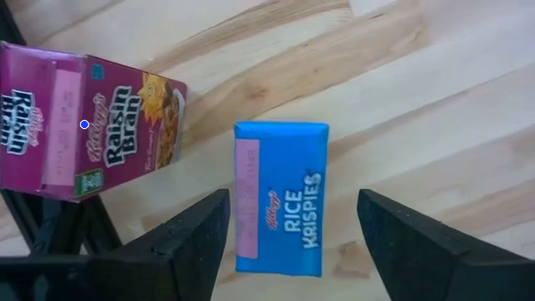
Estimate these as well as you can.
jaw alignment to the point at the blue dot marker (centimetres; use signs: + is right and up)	[-9.9, +2.4]
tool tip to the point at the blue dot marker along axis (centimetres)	2.9
